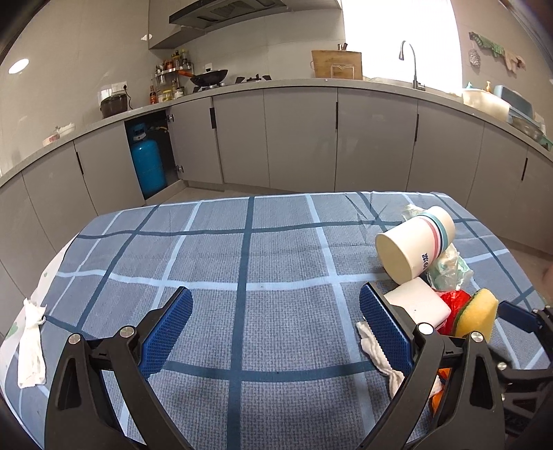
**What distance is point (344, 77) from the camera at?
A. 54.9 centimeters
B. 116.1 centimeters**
B

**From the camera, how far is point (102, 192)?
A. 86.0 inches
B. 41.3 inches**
B

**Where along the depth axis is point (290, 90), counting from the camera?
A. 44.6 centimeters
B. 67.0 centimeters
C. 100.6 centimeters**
C

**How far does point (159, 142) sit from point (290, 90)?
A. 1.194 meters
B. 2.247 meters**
A

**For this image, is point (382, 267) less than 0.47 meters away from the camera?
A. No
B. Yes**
B

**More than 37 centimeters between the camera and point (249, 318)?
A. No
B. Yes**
A

